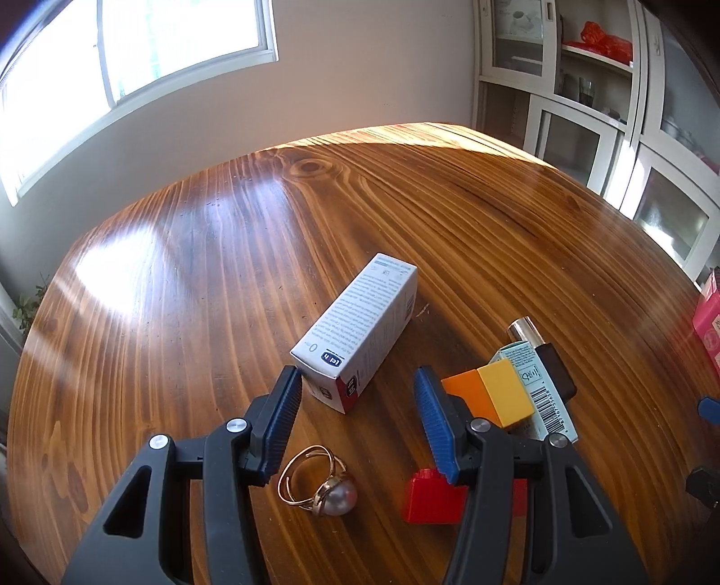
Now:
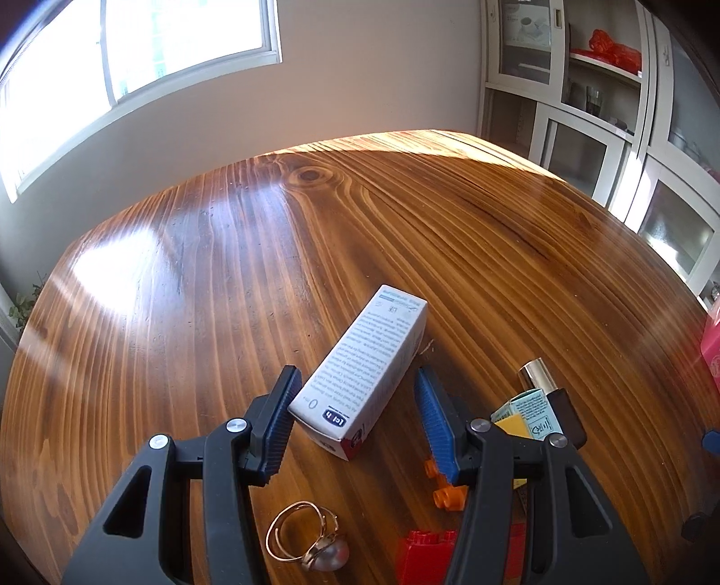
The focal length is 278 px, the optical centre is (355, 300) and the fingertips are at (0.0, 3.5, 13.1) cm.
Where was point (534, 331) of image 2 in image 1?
[523, 298]
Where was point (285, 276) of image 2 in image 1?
[292, 256]
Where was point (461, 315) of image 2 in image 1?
[454, 283]
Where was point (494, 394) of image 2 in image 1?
[485, 349]
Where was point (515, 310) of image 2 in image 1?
[504, 280]
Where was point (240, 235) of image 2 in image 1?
[247, 222]
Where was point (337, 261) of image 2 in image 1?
[339, 241]
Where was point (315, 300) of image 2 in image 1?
[320, 274]
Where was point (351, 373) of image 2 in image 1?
[348, 322]
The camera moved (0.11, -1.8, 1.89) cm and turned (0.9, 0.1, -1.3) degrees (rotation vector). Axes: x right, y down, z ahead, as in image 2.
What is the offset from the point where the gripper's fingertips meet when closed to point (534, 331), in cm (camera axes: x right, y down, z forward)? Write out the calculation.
Match in image 1: (523, 298)
Lens distortion: too large to triangulate
Estimated depth ≈ 16.5 cm
Right of the camera ≈ 12.6 cm
Down from the camera ≈ 2.1 cm
From the fingertips = (right, down, depth) − fingertips = (12.6, 2.1, 16.5) − (0.0, 3.5, 13.1) = (12.6, -1.4, 3.4) cm
Would the fingertips close on that exact spot? no
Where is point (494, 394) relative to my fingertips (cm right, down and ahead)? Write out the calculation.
Match in image 1: (485, 349)
Lens distortion: too large to triangulate
Estimated depth ≈ 13.8 cm
Right of the camera ≈ 8.0 cm
Down from the camera ≈ 5.4 cm
From the fingertips = (right, down, depth) − fingertips = (8.0, 5.4, 13.8) − (0.0, 3.5, 13.1) = (8.0, 1.9, 0.7) cm
Would the fingertips close on that exact spot? no
